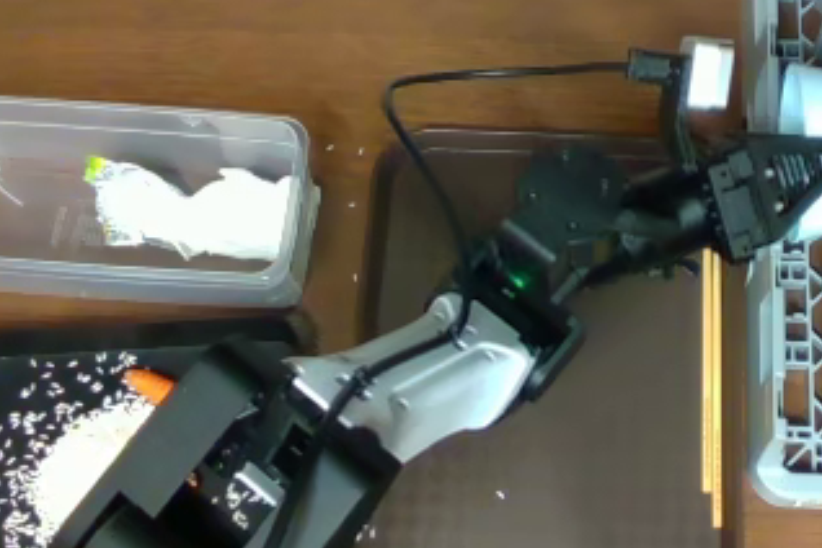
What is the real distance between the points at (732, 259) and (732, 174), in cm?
5.1
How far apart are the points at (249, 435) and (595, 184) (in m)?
0.218
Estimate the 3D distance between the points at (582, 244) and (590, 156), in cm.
4.8
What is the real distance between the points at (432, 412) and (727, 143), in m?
0.239
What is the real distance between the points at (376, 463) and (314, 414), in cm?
3.7
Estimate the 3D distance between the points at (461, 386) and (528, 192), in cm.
10.7
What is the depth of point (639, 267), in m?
0.692
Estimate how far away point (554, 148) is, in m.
0.618
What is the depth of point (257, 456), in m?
0.504
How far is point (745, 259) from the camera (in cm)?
66.6
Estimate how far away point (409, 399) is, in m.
0.536
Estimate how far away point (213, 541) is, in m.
0.475
